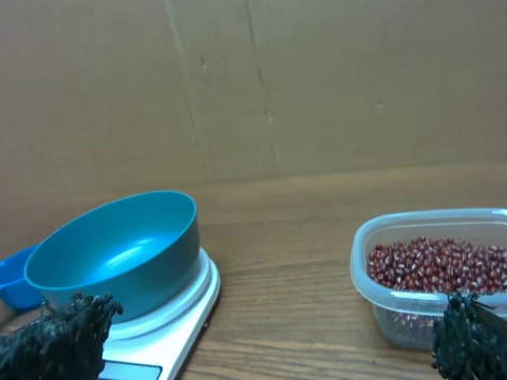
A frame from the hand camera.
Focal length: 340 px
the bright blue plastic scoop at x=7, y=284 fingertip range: 43.8 centimeters.
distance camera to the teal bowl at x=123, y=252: 41.0 centimeters.
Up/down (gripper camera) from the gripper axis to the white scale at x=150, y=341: Down.
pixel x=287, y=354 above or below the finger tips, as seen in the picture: Below.
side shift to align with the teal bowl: Left by 18.8 centimeters.
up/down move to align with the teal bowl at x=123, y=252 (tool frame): Down by 17.0 centimeters.
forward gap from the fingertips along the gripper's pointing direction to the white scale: 15.1 centimeters.
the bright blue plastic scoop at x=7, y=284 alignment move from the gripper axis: Left by 31.4 centimeters, then down by 19.3 centimeters.
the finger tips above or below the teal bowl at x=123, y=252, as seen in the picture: Below.
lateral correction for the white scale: Left.
